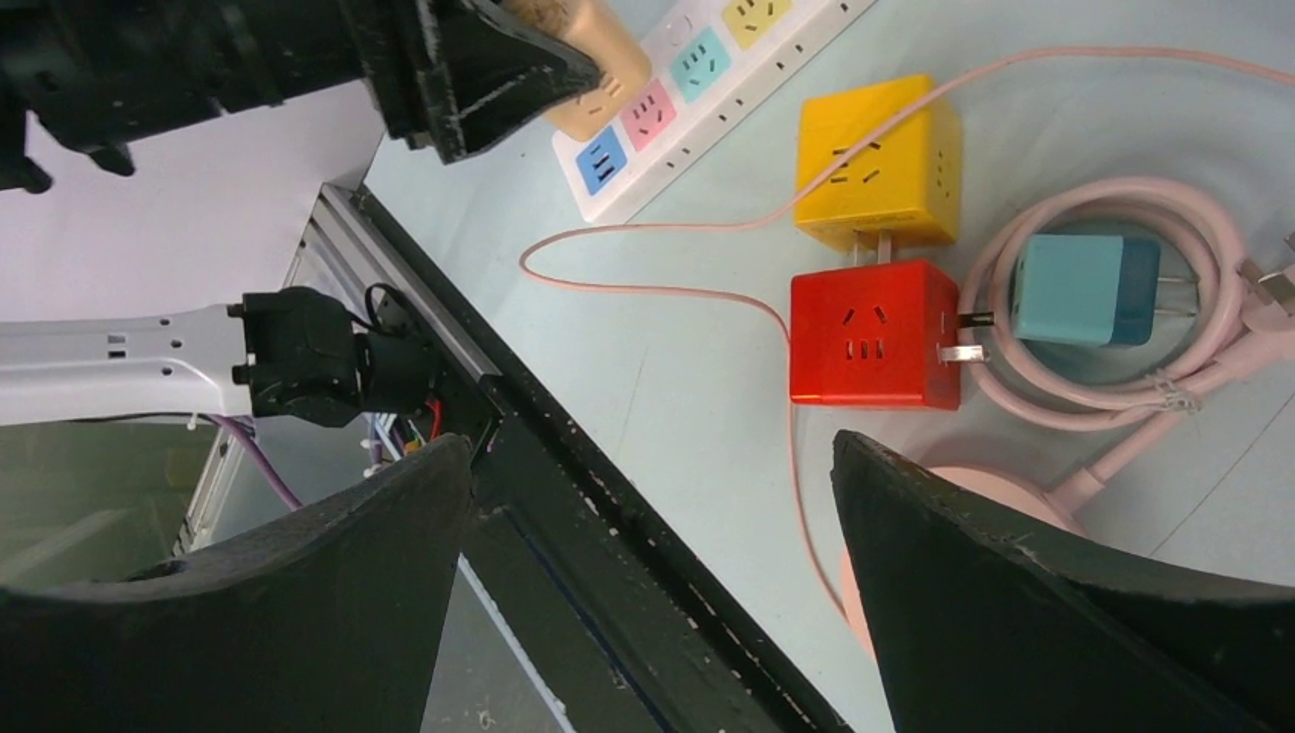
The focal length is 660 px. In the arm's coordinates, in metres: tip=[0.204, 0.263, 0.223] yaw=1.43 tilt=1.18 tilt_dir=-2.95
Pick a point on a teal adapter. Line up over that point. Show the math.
Teal adapter: pixel (1086, 283)
Where the gripper would land: (925, 468)
Error right in the picture ≈ 0.075 m
Error up in the picture ≈ 0.068 m
Picture right, in the arm's axes = (cos(yaw), sin(yaw)) = (cos(1.43), sin(1.43)) = (0.140, 0.990)
Picture up, in the arm's axes = (-sin(yaw), cos(yaw)) = (-0.990, 0.140)
Move = error right · picture right + error up · picture up = 0.075 · (0.140, 0.990) + 0.068 · (-0.990, 0.140) = (-0.057, 0.084) m
New position = tip + move = (0.204, 0.263) + (-0.057, 0.084) = (0.147, 0.347) m
Distance to move = √((-0.057)² + 0.084²) = 0.102 m
Lined up before moving (within 0.02 m)? 0.102 ≥ 0.02, so no
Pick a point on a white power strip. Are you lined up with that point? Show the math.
White power strip: pixel (716, 77)
Where the gripper would land: (925, 468)
Error right in the picture ≈ -0.084 m
Error up in the picture ≈ 0.218 m
Picture right, in the arm's axes = (cos(yaw), sin(yaw)) = (cos(1.43), sin(1.43)) = (0.140, 0.990)
Picture up, in the arm's axes = (-sin(yaw), cos(yaw)) = (-0.990, 0.140)
Move = error right · picture right + error up · picture up = -0.084 · (0.140, 0.990) + 0.218 · (-0.990, 0.140) = (-0.228, -0.053) m
New position = tip + move = (0.204, 0.263) + (-0.228, -0.053) = (-0.024, 0.210) m
Distance to move = √((-0.228)² + (-0.053)²) = 0.234 m
Lined up (within 0.02 m)? 0.234 ≥ 0.02, so no
